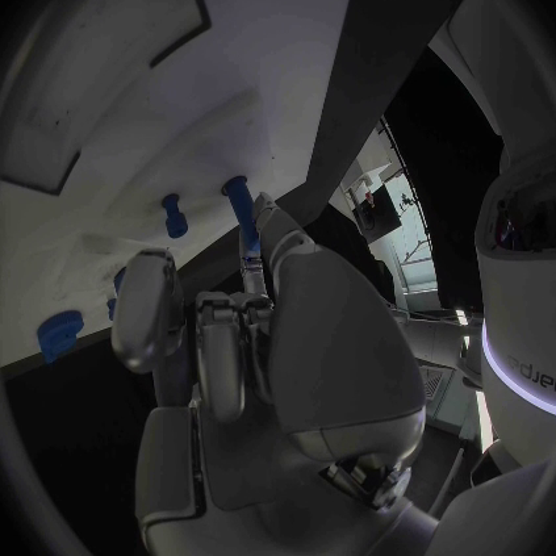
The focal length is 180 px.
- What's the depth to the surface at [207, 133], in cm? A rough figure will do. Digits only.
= 7
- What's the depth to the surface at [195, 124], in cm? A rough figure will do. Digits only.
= 6
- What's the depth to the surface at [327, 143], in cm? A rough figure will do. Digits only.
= 16
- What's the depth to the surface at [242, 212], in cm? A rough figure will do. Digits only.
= 12
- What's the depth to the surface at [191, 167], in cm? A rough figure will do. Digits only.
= 9
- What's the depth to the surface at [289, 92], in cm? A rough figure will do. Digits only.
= 8
